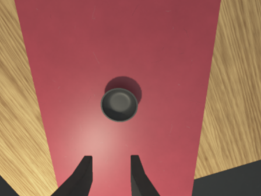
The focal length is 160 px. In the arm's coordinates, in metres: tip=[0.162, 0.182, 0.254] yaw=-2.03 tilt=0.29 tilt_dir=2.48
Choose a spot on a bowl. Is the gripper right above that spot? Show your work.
Bowl: pixel (119, 105)
Spot straight below the gripper: (125, 81)
Gap right in the image ≈ -0.015 m
Gap up in the image ≈ -0.054 m
Image right, in the arm's axes = (cos(yaw), sin(yaw)) = (cos(-2.03), sin(-2.03)) = (-0.443, -0.896)
Image up, in the arm's axes = (-sin(yaw), cos(yaw)) = (0.896, -0.443)
Move = gap right × image right + gap up × image up = -0.015 × (-0.443, -0.896) + (-0.054) × (0.896, -0.443) = (-0.042, 0.037) m
Goal = tip + move = (0.162, 0.182) + (-0.042, 0.037) = (0.120, 0.219) m
Distance to move = √((-0.042)² + 0.037²) = 0.056 m
Lined up (within 0.02 m)? 0.056 ≥ 0.02, so no
